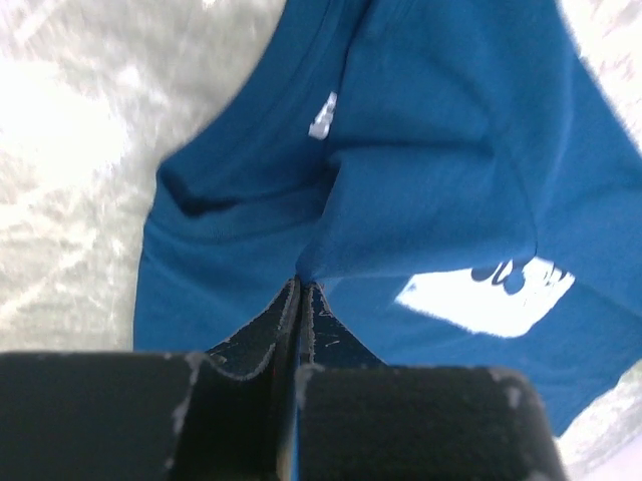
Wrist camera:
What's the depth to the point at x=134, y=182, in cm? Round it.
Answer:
Roughly 19 cm.
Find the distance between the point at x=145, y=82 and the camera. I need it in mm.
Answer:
Roughly 173 mm.
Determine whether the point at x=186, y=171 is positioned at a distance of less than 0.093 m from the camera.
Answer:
No.
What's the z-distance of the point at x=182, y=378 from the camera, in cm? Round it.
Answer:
Roughly 3 cm.
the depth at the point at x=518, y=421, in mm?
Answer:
Roughly 31 mm.
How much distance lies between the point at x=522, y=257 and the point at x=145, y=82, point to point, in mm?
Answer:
Roughly 270 mm.
